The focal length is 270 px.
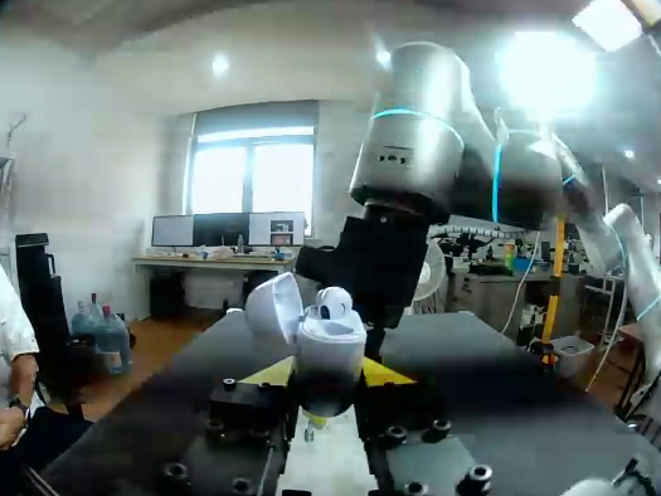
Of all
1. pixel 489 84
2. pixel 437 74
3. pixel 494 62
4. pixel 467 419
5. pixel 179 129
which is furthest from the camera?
pixel 179 129

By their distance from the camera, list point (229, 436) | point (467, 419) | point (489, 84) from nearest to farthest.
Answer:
point (229, 436) < point (467, 419) < point (489, 84)

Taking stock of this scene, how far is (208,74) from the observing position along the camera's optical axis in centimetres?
205.2

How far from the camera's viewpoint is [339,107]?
279.8cm

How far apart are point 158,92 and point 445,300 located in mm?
3504

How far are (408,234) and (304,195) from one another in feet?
9.241

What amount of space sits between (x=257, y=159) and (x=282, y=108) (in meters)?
0.688

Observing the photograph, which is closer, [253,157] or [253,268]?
[253,268]

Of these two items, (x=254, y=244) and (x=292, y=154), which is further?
(x=292, y=154)

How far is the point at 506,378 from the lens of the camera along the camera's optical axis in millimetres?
317

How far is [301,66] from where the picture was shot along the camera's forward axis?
2.121 metres

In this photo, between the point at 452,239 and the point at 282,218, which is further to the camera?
the point at 282,218

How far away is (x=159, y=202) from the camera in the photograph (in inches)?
107.03

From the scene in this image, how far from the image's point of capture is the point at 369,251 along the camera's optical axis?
21.2 cm

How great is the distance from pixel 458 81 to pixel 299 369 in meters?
0.278

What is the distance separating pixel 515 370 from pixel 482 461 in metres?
0.233

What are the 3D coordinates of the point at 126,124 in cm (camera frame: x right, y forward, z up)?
(-214.1, 195.6, 134.9)

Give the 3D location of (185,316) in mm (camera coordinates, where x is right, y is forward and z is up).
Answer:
(-1645, 2620, -768)

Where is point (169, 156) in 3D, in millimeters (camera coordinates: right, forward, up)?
(-2071, 2829, 1206)

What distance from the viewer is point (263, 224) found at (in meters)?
2.601

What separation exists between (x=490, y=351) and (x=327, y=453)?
38.4 centimetres

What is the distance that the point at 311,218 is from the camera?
2.874 metres

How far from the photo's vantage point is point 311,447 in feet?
0.691
